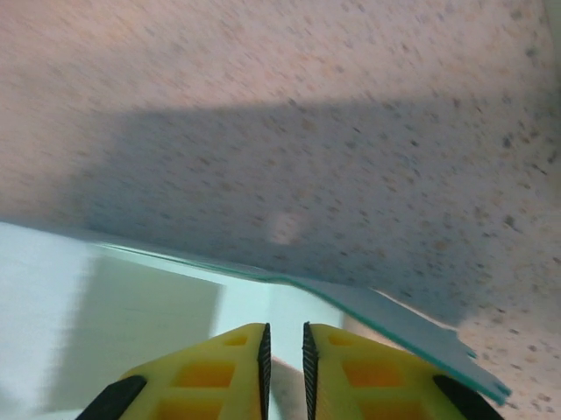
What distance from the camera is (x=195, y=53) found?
0.677 feet

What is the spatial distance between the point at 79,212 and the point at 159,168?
0.247 feet

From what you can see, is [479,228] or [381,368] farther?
[479,228]

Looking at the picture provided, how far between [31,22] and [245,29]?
0.716 feet

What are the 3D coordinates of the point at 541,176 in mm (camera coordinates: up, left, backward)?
(14, -99, -129)

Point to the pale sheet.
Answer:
(131, 307)

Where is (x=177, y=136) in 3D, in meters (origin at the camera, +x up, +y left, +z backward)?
(0.047, 0.063, -0.206)

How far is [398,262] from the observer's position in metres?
0.15

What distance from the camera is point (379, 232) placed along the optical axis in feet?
0.50

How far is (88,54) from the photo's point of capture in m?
0.25

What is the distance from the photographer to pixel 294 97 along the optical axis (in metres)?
0.18

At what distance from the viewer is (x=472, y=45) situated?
0.471ft

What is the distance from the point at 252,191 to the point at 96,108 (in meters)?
0.14

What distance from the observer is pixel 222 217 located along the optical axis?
187 mm

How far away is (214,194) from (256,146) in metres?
0.04

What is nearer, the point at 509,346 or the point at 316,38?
the point at 509,346

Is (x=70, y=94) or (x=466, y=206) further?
(x=70, y=94)

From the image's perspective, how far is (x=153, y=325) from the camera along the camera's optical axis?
189mm
